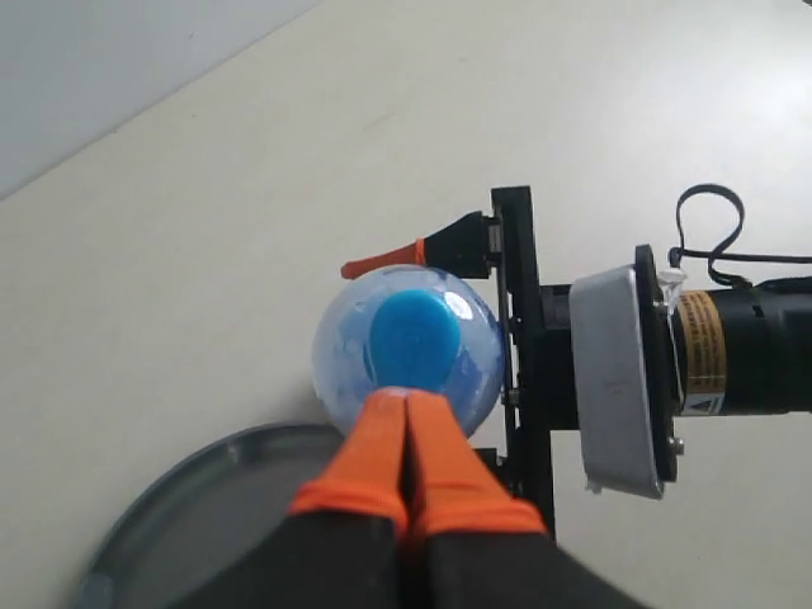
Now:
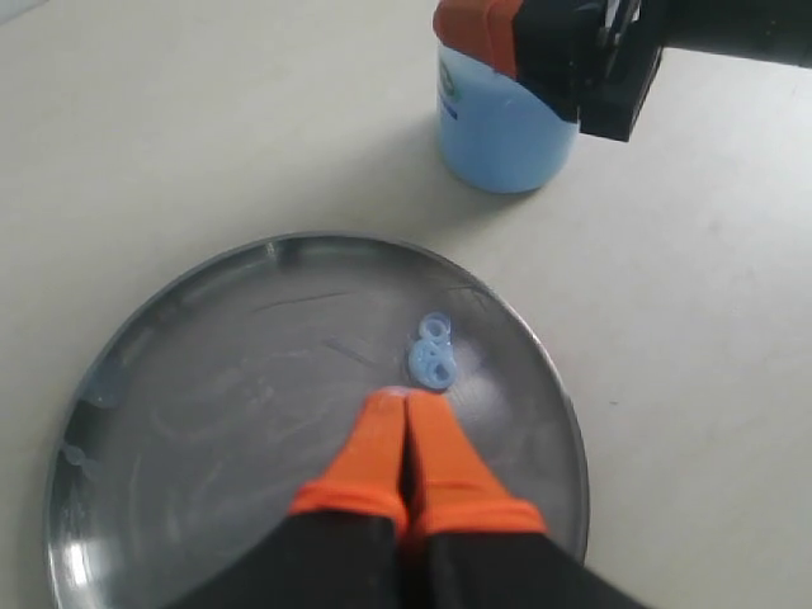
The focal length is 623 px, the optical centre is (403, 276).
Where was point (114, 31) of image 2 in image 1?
[70, 227]
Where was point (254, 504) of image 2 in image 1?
out of view
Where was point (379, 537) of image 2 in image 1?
on the gripper
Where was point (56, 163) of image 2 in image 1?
[26, 367]
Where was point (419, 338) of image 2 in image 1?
hidden
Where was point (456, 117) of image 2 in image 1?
hidden
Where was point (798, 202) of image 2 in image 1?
hidden
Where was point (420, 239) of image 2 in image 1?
hidden
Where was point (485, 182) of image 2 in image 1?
hidden
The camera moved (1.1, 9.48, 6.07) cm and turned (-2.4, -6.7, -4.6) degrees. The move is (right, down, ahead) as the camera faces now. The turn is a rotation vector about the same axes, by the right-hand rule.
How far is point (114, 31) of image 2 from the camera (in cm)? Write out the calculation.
Match in image 1: (70, 227)
Lens distortion: small
With the camera's turn undone = (70, 227) rotated by (2.4, 6.7, 4.6) degrees = (163, 181)
Parallax in y = 181 - 31 = 150 px
Pixels from centre = 181 - 276 = -95 px
Depth = (focal length * move down - pixels from centre * move ahead) / parallax = (623 * 9.48 - (-95) * 6.07) / 150 = (5906.04 - (-576.65)) / 150 = 6482.69 / 150 = 43.2 cm
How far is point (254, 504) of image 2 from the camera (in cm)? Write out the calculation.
Match in image 1: out of view, so can't triangulate
Depth by eye ~ 31.2 cm
